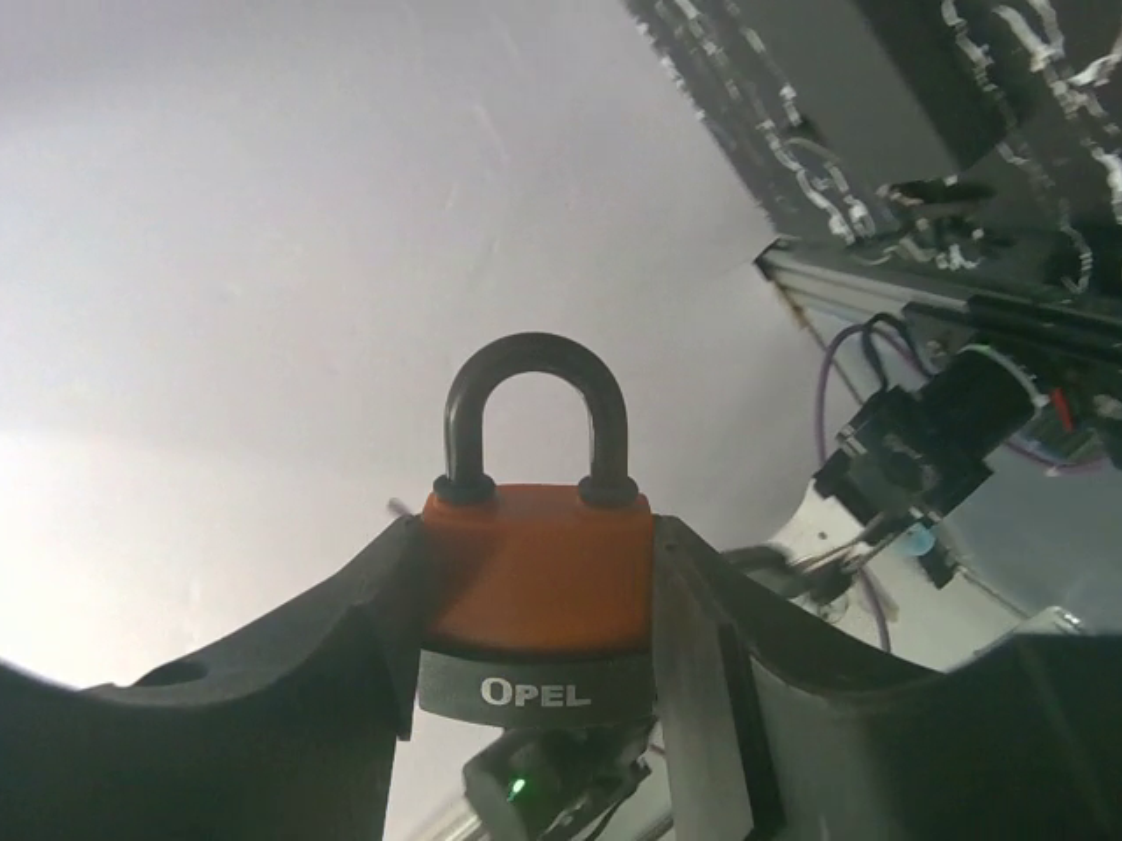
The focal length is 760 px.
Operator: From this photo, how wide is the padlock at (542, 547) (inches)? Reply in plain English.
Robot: 1.6 inches or so.
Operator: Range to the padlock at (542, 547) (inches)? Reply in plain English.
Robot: Roughly 5.3 inches.
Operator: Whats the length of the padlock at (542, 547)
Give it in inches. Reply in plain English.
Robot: Estimated 2.8 inches.
